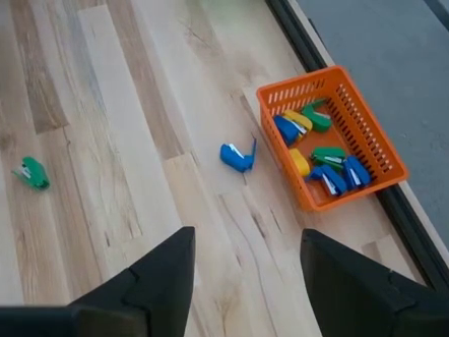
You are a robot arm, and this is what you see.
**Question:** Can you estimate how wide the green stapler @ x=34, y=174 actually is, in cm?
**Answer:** 2.6 cm

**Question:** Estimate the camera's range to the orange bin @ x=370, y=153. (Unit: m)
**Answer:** 0.377 m

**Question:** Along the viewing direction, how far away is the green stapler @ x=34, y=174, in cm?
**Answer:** 36.3 cm

